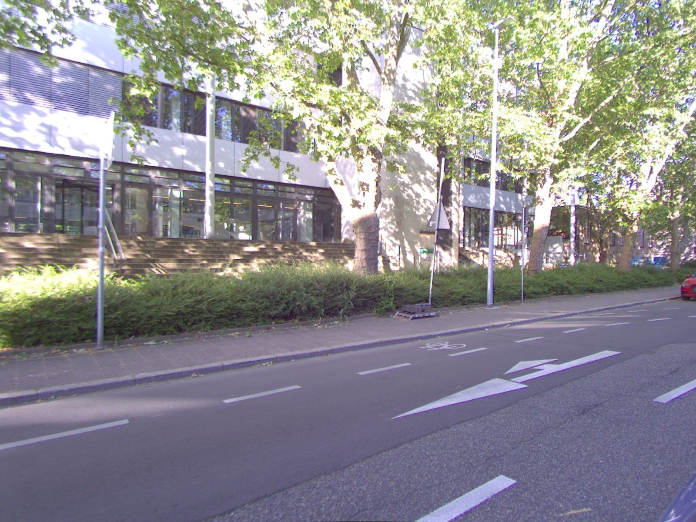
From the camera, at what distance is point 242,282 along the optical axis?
9.35 metres

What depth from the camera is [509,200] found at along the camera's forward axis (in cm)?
3646

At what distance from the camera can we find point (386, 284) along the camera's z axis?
10994mm

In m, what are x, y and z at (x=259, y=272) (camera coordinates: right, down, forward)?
(-2.03, 0.25, 9.99)

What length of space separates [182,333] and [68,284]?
7.27 ft

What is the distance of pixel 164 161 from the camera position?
20.0m

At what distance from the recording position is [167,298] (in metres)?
8.37

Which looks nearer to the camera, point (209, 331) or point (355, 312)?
point (209, 331)

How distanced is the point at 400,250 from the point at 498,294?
8.58m

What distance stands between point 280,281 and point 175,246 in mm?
7867

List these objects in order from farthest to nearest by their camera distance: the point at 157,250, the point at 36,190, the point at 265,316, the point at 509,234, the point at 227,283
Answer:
the point at 509,234
the point at 36,190
the point at 157,250
the point at 227,283
the point at 265,316

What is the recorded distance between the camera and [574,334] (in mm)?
8894

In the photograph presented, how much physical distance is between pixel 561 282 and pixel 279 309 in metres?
12.1

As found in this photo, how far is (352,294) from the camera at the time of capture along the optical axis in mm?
9953

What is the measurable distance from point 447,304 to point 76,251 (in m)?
11.5

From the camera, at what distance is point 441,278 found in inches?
524

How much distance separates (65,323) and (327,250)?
13.1m

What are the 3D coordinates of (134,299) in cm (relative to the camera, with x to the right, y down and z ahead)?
(-420, 71, 868)

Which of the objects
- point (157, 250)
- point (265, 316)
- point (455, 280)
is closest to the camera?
point (265, 316)

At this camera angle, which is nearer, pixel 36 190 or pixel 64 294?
pixel 64 294

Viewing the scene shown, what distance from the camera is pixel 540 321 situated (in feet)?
36.3

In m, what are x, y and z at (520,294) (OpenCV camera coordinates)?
(5.97, 1.11, 14.74)

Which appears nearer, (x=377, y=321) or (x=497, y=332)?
(x=497, y=332)
